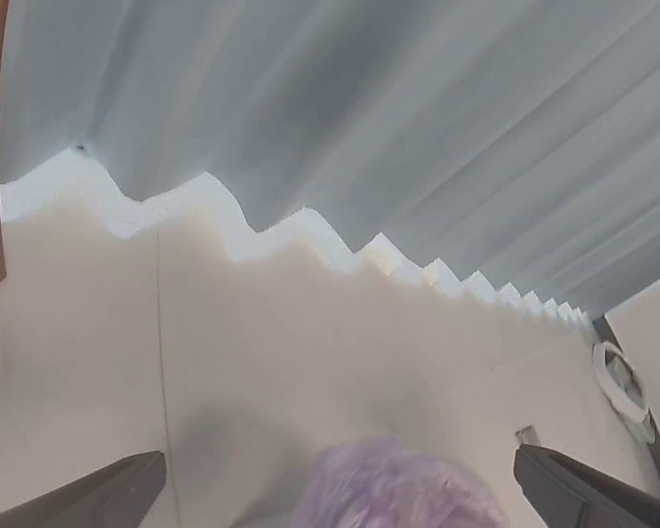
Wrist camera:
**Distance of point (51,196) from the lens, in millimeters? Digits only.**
433

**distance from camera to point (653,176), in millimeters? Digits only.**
732

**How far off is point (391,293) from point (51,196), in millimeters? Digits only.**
623

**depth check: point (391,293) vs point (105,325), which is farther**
point (391,293)

